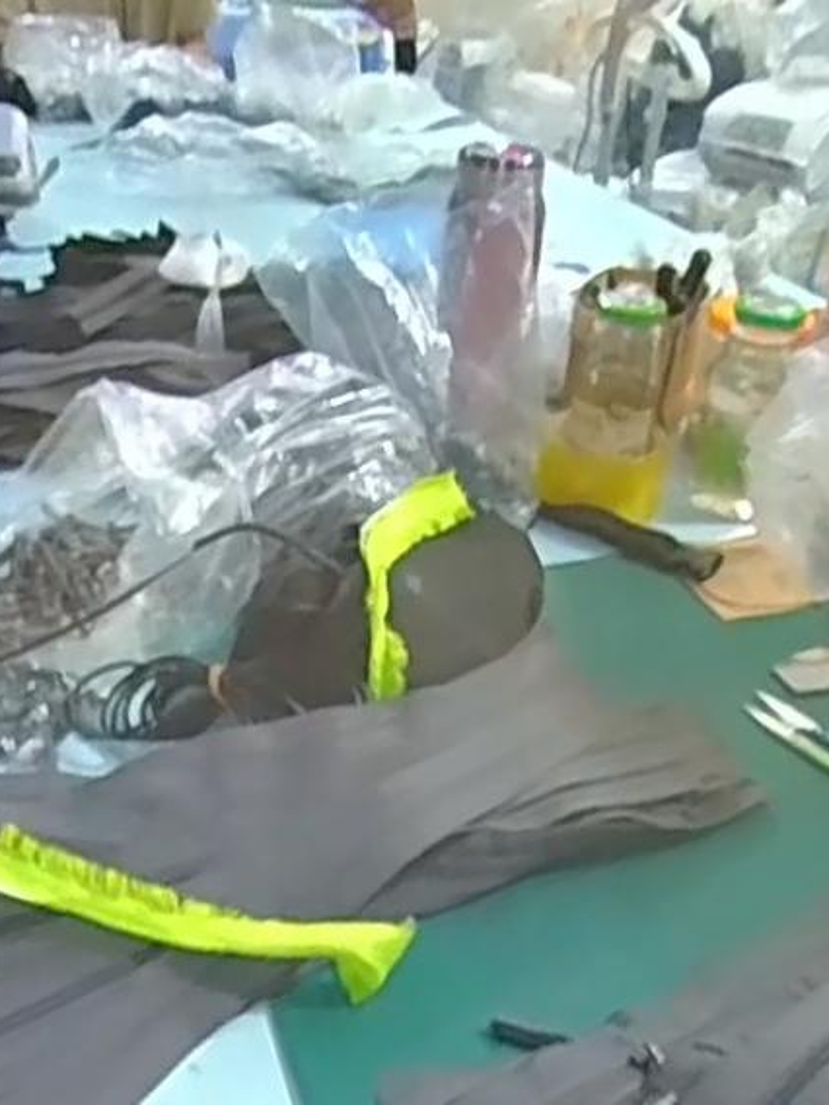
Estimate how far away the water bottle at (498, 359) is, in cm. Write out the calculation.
Edges: (491, 145), (491, 510)
Physical span ≈ 27.9 cm
Span in pixels = 510 − 145 = 365 px
Focal length ≈ 1230 px
Distance from the camera = focal length × physical span ÷ span in pixels = 1230 × 27.9 ÷ 365 = 94.0 cm
